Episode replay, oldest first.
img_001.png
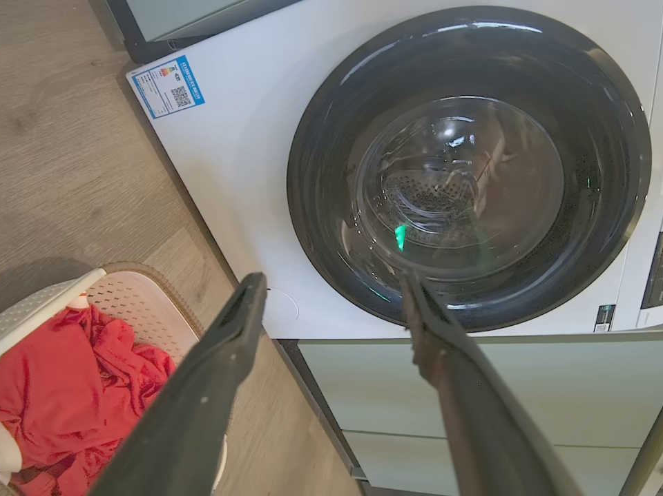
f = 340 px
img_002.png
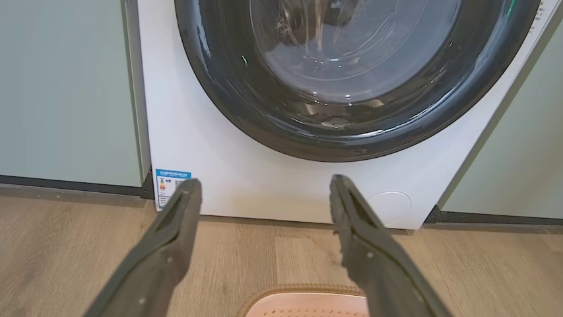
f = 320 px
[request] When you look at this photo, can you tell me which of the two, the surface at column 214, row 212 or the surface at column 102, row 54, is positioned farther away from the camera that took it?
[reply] I'd go with the surface at column 214, row 212.
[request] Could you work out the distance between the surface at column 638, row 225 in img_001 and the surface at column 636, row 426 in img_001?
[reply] I'd say 541 millimeters.
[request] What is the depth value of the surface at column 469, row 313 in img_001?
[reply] It's about 565 millimeters away.
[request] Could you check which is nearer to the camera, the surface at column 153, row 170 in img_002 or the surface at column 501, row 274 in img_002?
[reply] The surface at column 153, row 170 in img_002, it seems.
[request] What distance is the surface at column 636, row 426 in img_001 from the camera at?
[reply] That's 687 millimeters.
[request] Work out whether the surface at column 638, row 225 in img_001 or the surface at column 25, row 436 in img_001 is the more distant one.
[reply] The surface at column 638, row 225 in img_001 is deeper.
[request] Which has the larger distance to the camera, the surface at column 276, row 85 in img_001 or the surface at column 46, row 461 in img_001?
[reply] The surface at column 276, row 85 in img_001, it's more distant.
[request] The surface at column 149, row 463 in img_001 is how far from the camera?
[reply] Its depth is about 58 millimeters.
